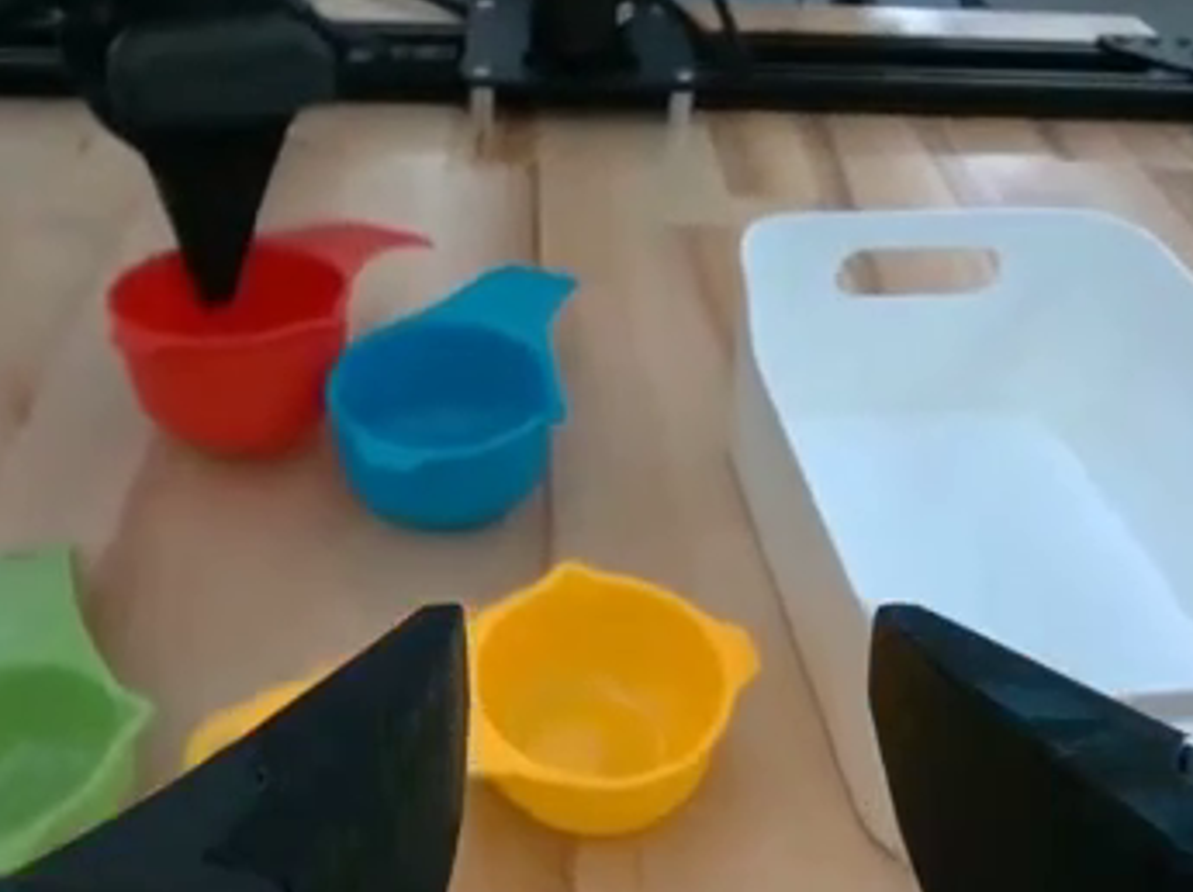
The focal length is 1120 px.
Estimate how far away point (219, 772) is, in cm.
7.0
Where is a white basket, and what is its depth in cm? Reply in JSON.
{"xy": [1108, 482], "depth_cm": 38.9}
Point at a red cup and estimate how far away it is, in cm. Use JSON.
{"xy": [229, 344], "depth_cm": 35.5}
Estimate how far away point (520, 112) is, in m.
0.632
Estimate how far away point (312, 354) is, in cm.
37.1
